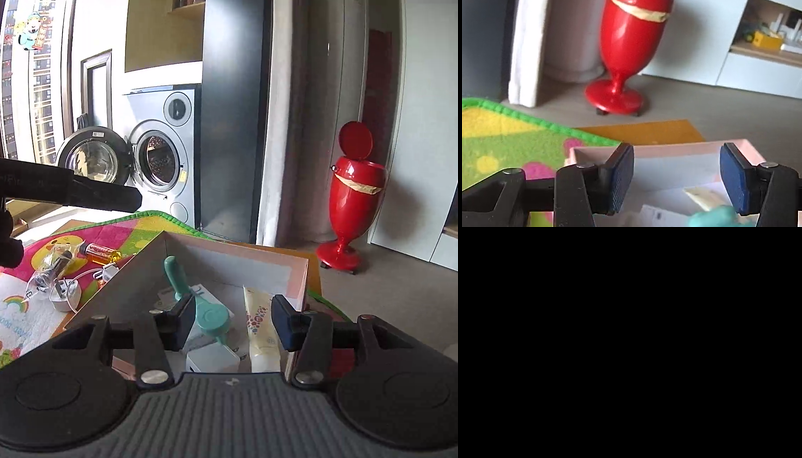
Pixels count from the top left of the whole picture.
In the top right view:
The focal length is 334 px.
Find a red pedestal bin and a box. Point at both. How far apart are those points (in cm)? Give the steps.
Red pedestal bin: at (636, 24), depth ≈ 115.7 cm
Box: at (656, 149), depth ≈ 31.5 cm
Offset across the image ≈ 25.8 cm
Depth offset = 115.7 - 31.5 = 84.2 cm
Total distance = sqrt(offset across the image^2 + depth offset^2) = sqrt(25.8^2 + 84.2^2) = 88.1 cm
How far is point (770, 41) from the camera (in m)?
1.992
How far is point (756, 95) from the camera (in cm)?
195.2
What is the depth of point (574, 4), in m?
1.303
